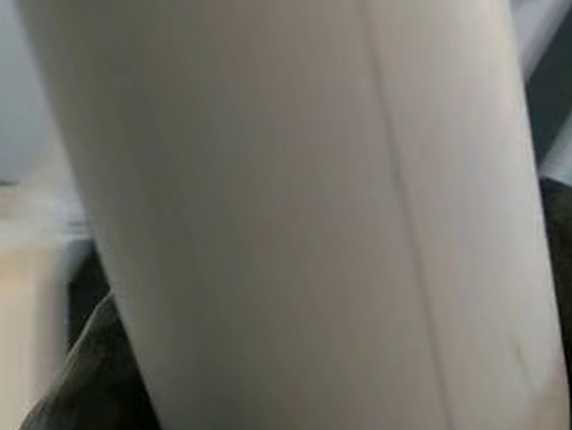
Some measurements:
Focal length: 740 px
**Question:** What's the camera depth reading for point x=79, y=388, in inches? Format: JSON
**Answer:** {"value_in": 2.5}

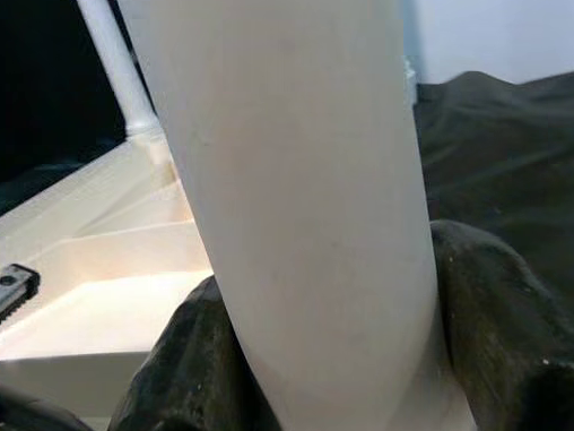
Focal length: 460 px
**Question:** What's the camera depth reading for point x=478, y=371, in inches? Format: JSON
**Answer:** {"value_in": 2.5}

